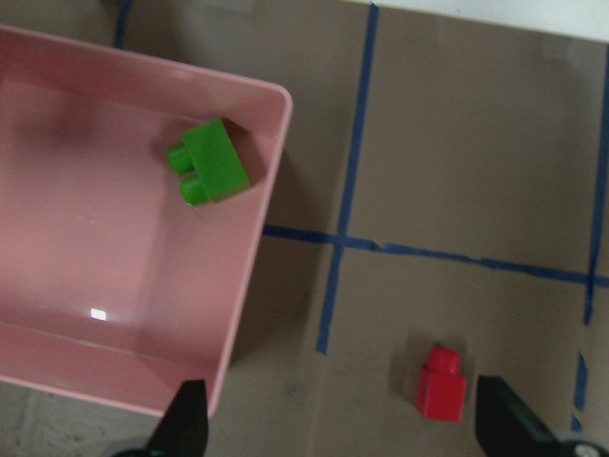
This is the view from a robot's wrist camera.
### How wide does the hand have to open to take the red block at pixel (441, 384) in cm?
3.9 centimetres

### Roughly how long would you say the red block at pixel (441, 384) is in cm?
5.9 centimetres

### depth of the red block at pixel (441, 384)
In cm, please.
37.6 centimetres

